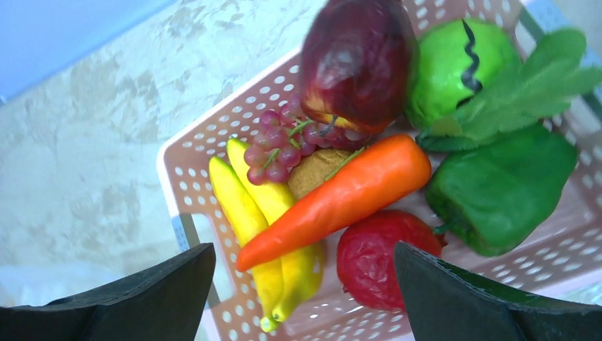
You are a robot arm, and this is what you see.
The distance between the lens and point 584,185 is 0.207 m.
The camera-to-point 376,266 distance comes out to 0.202 m.
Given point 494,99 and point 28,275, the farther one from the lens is point 28,275.
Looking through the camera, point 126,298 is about 0.076 m away.
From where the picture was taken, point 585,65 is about 0.147 m away.
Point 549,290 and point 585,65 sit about 0.120 m from each other.
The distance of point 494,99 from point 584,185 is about 0.110 m.
